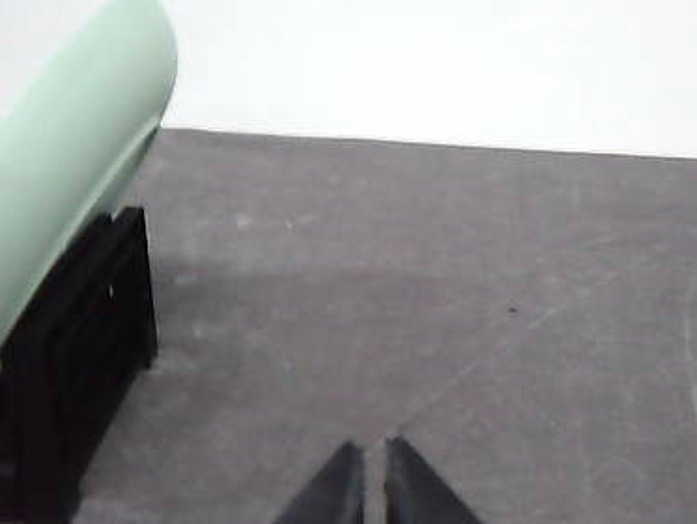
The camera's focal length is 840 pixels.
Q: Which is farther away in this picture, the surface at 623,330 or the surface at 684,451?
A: the surface at 623,330
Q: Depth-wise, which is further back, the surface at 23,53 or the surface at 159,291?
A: the surface at 23,53
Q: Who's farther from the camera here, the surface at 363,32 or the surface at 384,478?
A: the surface at 363,32
